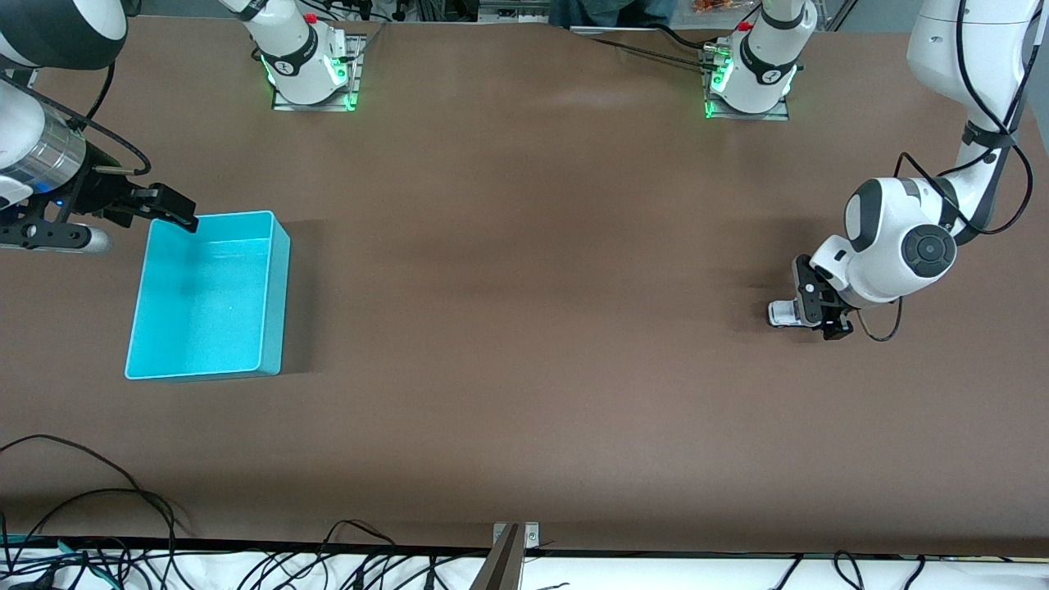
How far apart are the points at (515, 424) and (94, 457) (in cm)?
78.8
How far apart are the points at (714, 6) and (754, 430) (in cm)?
189.6
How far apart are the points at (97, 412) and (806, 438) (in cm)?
136.4
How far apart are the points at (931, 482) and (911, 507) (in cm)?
6.3
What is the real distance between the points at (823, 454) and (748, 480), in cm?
15.5
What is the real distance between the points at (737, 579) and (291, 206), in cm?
115.2
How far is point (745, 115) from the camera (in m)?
1.237
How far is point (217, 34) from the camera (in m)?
1.318
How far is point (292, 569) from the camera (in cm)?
94.6
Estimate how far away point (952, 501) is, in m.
0.983
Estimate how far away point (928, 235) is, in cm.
70.0
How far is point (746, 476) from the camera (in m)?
0.991
